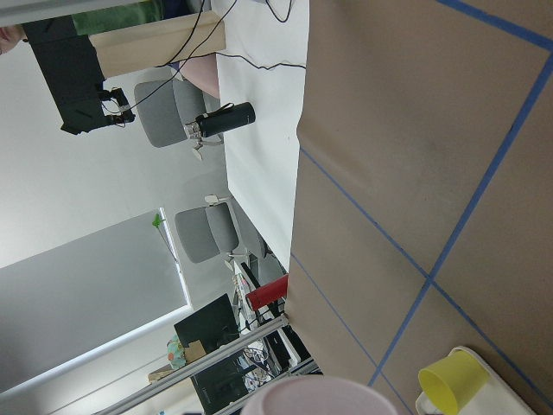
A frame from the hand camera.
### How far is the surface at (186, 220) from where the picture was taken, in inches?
Around 120.2 inches.

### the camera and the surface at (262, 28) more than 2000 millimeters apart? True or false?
False.

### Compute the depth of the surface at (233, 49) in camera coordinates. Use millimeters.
Around 1268 millimeters.

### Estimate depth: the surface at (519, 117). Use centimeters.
Around 43.1 centimeters.

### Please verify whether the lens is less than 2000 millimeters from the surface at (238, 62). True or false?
True.

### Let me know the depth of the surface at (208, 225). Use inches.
Around 124.5 inches.

